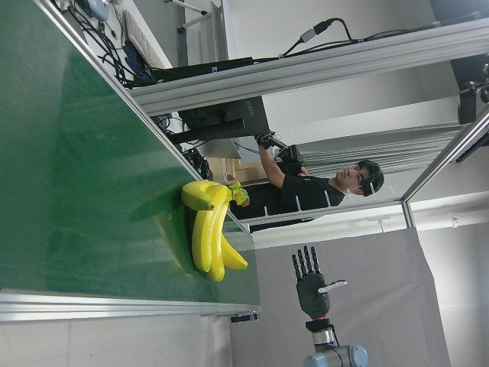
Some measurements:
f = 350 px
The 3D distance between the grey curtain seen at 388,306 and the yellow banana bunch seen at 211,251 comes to 1.174 meters.
